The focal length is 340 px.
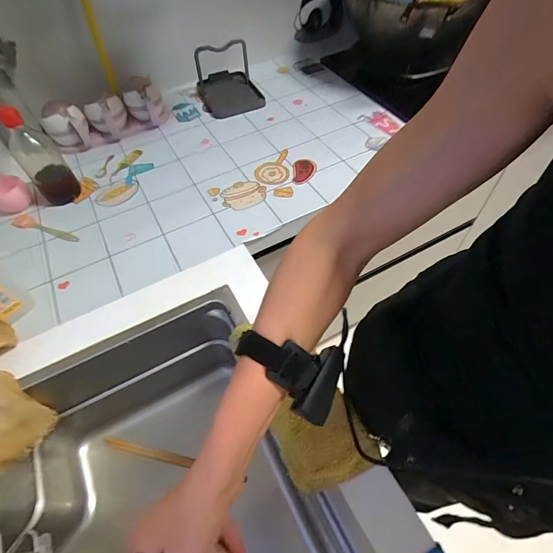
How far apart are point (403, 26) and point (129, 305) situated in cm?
78.8

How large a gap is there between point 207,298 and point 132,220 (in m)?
0.243

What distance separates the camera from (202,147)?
0.776 m

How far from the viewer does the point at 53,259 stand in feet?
1.993

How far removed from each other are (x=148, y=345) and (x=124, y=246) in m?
0.188

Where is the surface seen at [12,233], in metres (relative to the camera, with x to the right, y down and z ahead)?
(-0.506, -0.082, 0.653)

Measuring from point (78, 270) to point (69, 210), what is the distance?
16.4 centimetres

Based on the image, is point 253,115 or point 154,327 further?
point 253,115

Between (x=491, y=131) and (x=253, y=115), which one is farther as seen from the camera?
(x=253, y=115)

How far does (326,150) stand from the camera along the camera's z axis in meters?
0.764

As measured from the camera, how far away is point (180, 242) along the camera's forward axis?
0.632 metres

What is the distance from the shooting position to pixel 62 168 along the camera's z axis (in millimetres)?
669

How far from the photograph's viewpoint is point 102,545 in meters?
0.594

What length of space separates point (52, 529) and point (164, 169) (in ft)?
2.216

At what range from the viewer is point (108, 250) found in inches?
23.96

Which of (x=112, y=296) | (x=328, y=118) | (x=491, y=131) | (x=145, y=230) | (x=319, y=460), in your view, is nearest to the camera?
(x=491, y=131)

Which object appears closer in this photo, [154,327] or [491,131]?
[491,131]

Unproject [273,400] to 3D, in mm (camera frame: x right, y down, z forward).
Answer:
(-3, 102, 280)

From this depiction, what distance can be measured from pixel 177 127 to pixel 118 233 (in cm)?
35.0

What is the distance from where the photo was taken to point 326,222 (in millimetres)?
289

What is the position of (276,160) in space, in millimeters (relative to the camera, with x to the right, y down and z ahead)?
(-1, -250, 737)

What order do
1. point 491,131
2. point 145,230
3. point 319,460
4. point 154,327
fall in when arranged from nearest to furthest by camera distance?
point 491,131
point 319,460
point 154,327
point 145,230

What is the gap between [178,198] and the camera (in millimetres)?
679
